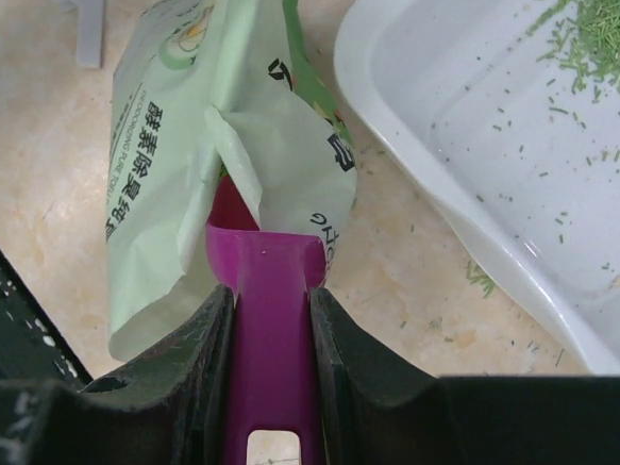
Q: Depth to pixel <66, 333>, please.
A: Around 0.401 metres
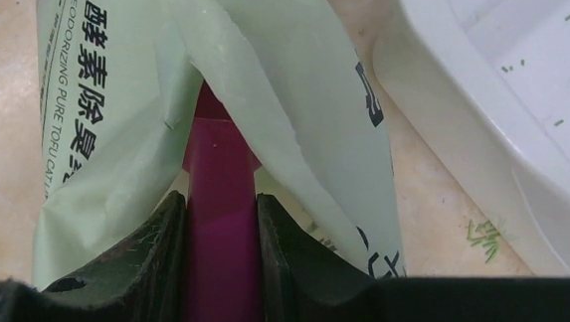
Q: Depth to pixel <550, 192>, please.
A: Around 0.170 metres
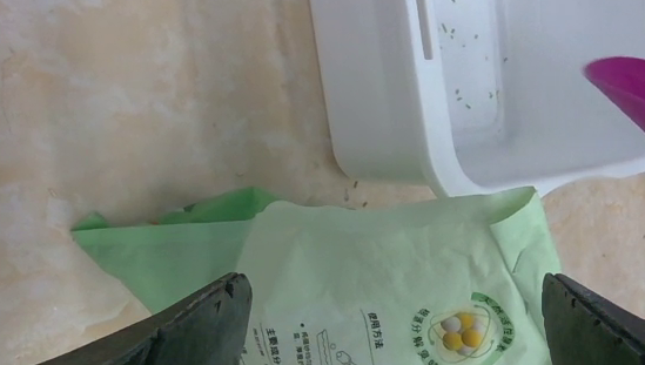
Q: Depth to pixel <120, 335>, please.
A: Around 0.102 metres
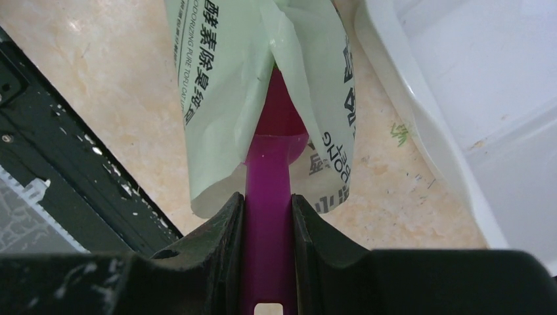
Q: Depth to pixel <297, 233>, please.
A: Around 0.104 metres
